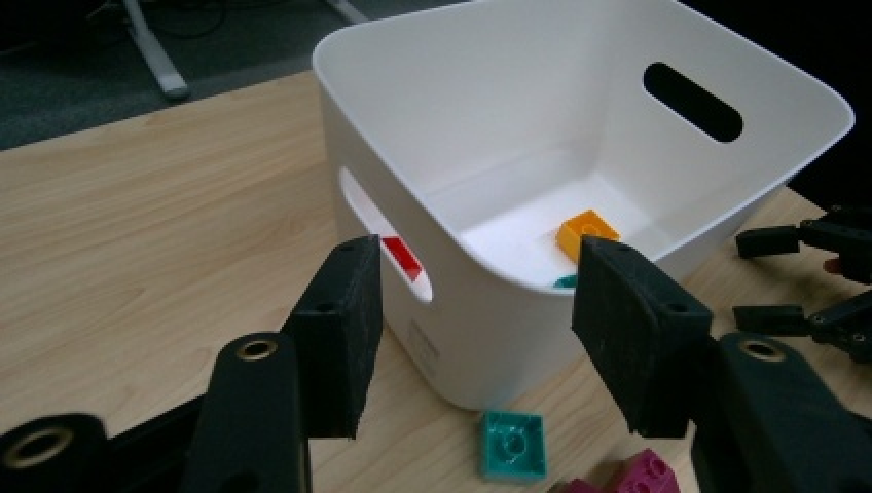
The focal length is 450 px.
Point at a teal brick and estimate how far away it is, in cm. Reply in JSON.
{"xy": [515, 444], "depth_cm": 24.0}
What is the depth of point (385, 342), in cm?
28.3
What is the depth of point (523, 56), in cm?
31.4
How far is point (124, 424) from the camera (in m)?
0.235
